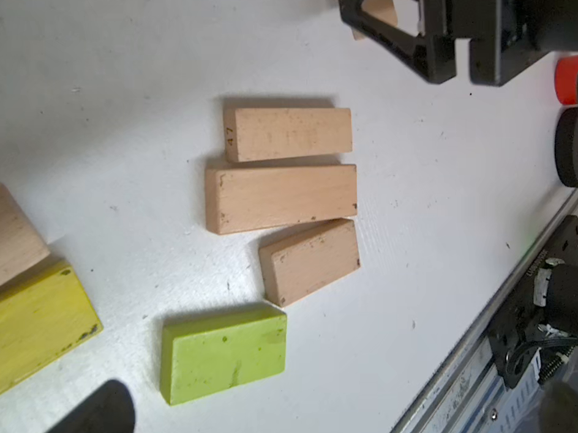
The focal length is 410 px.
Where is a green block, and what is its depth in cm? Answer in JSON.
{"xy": [222, 351], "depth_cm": 19.3}
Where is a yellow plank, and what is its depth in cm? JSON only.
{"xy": [42, 303], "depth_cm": 15.0}
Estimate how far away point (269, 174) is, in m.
0.21
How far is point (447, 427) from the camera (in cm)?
33.1
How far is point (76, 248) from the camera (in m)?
0.17
